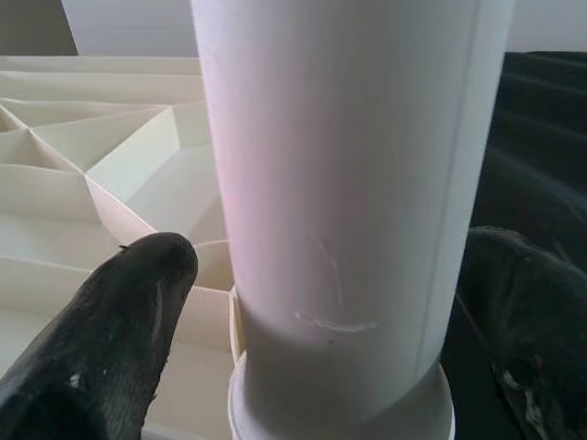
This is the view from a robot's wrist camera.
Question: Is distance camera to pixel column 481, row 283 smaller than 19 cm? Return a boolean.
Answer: True

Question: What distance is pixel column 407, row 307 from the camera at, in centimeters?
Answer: 6.3

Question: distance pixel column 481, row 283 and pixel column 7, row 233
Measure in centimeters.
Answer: 26.4

